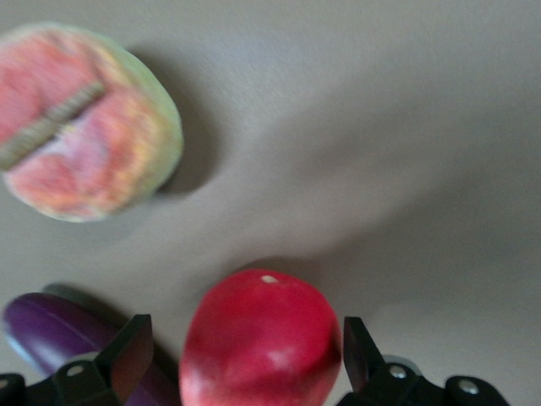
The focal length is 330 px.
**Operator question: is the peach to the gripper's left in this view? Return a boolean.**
true

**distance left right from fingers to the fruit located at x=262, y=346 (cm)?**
right by 0.7 centimeters

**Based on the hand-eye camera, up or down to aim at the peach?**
up

